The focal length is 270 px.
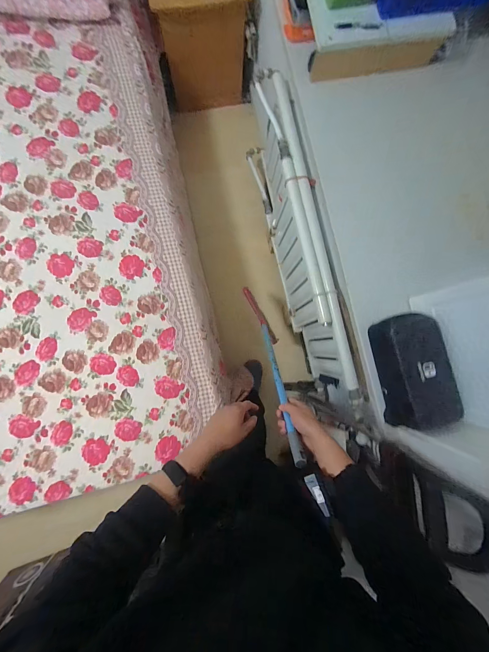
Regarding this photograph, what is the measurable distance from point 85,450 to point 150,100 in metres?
1.233

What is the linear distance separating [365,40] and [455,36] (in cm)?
32.8

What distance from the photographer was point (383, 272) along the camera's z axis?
0.956m

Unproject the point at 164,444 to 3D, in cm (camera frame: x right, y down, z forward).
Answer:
(-25.8, 37.9, 88.3)

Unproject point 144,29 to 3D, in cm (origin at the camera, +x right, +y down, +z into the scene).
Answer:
(-40.5, -120.6, 111.7)

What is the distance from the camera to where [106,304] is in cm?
92.5

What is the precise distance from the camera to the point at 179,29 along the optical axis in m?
1.167

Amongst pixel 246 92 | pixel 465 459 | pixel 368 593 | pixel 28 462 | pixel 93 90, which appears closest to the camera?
pixel 368 593

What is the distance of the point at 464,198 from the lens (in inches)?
34.83

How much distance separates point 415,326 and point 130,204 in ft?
3.171

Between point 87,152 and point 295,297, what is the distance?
0.961m

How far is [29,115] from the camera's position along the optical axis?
0.943 m

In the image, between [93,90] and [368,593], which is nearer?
[368,593]

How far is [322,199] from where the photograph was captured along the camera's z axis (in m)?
0.990

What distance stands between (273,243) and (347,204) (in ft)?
1.363

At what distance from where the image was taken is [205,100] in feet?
4.735

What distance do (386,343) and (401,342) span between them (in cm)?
3.7

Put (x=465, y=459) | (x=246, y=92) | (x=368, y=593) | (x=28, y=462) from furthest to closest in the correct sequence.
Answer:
1. (x=246, y=92)
2. (x=28, y=462)
3. (x=465, y=459)
4. (x=368, y=593)

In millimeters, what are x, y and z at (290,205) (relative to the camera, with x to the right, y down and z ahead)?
(172, -452, 1030)

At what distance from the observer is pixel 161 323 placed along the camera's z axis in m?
0.936

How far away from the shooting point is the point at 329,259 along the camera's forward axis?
0.984 meters

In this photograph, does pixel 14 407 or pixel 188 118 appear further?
pixel 188 118

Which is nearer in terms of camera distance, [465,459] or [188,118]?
[465,459]
